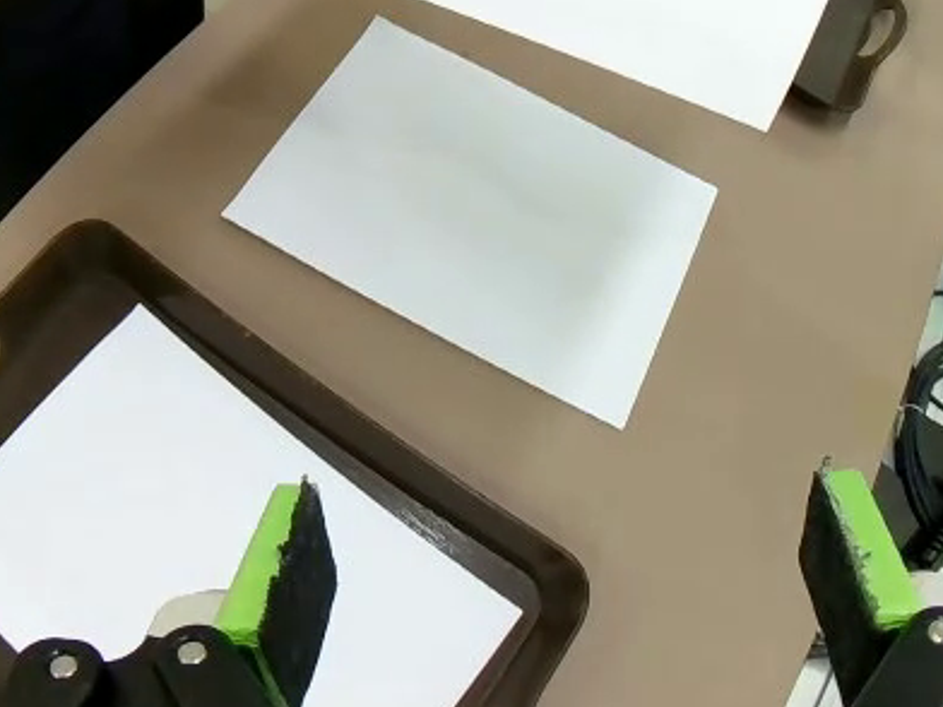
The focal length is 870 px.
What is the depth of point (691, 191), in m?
0.658
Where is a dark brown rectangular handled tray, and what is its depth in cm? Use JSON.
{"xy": [95, 275], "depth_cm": 50.0}
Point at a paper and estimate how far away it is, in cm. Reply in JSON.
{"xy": [458, 198], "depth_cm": 59.9}
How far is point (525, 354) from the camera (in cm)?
55.9
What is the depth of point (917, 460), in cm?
75.1
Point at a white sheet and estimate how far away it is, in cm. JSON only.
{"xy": [121, 503], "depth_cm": 44.4}
